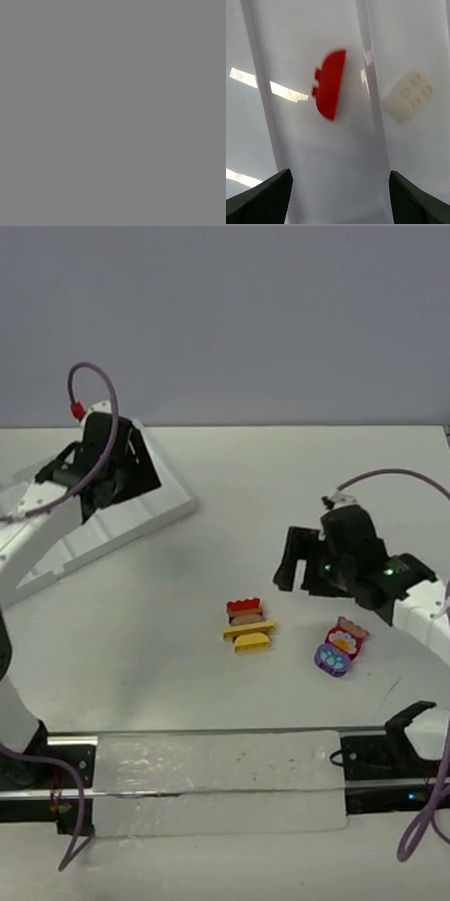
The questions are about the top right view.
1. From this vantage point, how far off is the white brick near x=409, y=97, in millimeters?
251 millimeters
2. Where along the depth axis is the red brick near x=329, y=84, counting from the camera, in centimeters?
21.1 centimeters
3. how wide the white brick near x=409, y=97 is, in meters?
0.053 meters
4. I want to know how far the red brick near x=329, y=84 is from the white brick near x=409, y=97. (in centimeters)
8.9 centimeters
